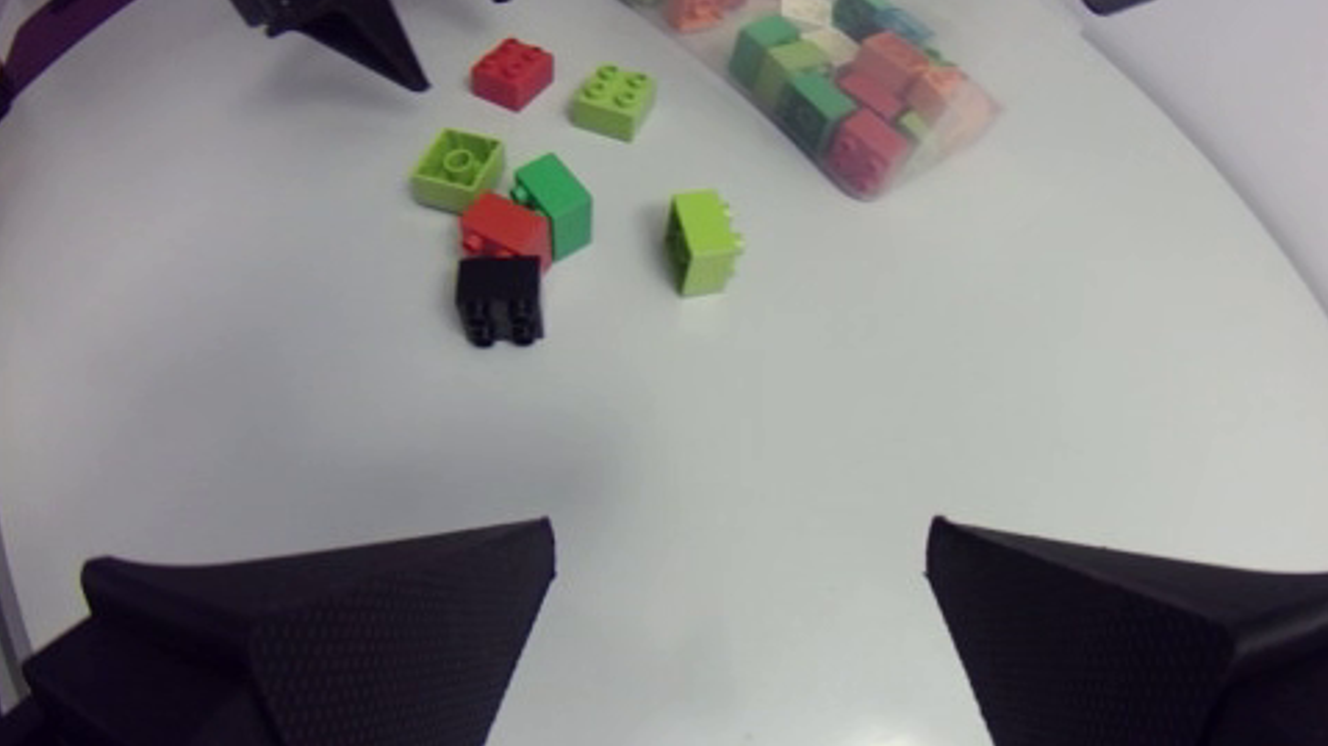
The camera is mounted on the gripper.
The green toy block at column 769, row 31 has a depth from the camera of 27.5 cm.
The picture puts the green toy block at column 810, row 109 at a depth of 29.1 cm.
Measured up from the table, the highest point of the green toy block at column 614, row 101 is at 2.2 cm.
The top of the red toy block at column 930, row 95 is 9.8 cm above the table.
